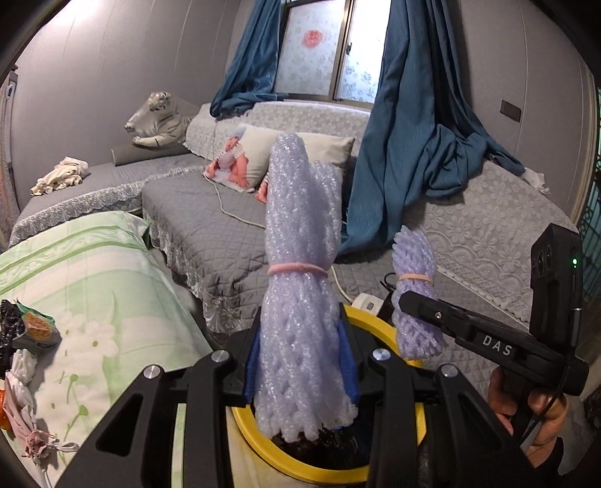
Compute the depth difference, pixel (246,305) minus pixel (412,307). Don't use digits. thirty-eight centimetres
How far is it from pixel (207,132) over to pixel (127,321)? Don't use digits. one hundred seventy-five centimetres
How far is pixel (441,121) from where the picture was taken? Don't use digits. seventy-seven centimetres
